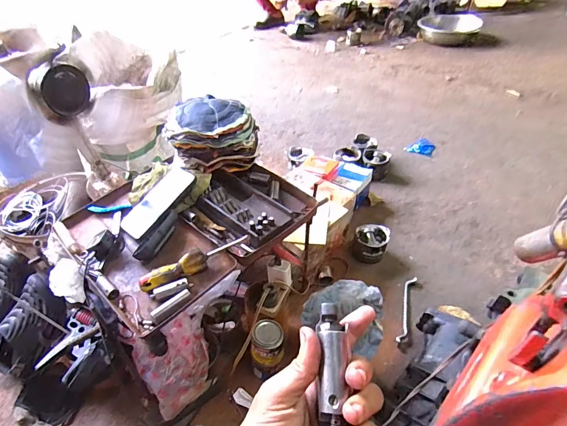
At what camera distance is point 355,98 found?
75.46 inches

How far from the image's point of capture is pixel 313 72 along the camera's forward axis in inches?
85.87

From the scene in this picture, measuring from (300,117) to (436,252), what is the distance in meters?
0.93

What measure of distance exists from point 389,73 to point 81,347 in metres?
2.02

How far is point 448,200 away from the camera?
52.22 inches

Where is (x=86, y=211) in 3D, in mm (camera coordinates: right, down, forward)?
(-417, -3, 729)

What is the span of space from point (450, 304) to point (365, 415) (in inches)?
34.11

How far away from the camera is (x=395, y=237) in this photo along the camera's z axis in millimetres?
1199

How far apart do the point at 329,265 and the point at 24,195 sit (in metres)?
0.86

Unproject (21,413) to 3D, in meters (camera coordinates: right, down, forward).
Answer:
(-0.604, 0.462, 0.731)

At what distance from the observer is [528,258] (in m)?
0.46

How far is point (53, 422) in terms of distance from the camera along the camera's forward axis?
0.72 m

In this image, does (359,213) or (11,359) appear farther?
(359,213)

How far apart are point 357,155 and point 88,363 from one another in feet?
3.73

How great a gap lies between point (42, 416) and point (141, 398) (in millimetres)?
226

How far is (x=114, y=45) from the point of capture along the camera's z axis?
3.444 ft

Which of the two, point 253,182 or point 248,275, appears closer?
point 253,182

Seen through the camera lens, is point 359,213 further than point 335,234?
Yes

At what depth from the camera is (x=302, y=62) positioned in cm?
229.4

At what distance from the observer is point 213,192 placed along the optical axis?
28.31 inches

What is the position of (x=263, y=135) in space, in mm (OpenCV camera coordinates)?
(-95, -337, 1657)

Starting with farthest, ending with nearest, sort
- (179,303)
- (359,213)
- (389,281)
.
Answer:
1. (359,213)
2. (389,281)
3. (179,303)

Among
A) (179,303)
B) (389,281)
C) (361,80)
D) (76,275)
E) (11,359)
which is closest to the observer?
(179,303)
